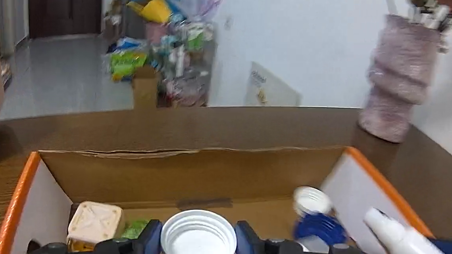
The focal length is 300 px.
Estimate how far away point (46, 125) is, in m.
0.406
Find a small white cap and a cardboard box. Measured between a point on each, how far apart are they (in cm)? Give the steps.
Small white cap: at (310, 200), depth ≈ 30.5 cm
Cardboard box: at (145, 78), depth ≈ 198.3 cm
Gap across the image ≈ 76.3 cm
Depth gap = 198.3 - 30.5 = 167.8 cm
Straight-line distance = sqrt(gap across the image^2 + depth gap^2) = sqrt(76.3^2 + 167.8^2) = 184.3 cm
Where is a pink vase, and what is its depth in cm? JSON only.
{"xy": [404, 57], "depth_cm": 41.3}
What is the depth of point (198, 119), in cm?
46.9
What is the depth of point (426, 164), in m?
0.452
